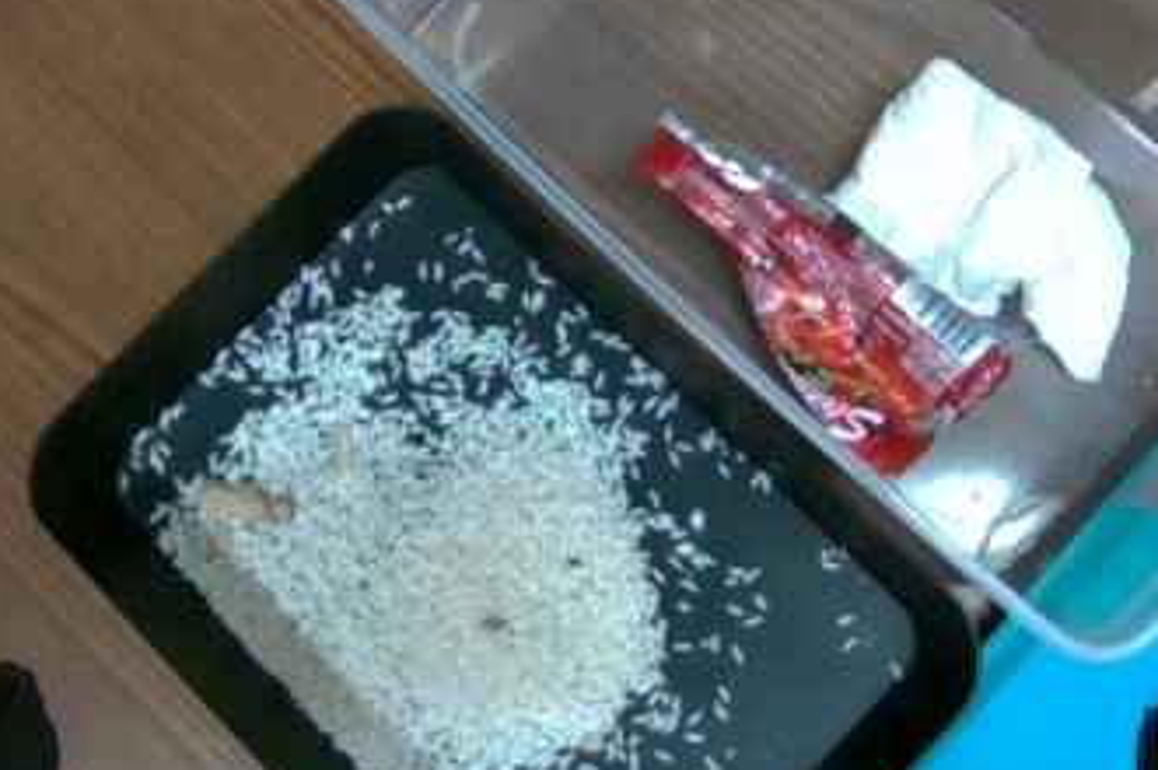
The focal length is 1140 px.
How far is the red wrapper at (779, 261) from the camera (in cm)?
36.7
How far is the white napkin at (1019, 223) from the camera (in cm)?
37.5
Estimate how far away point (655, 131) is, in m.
0.419
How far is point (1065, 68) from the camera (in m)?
0.411
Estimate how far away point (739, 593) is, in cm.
39.1
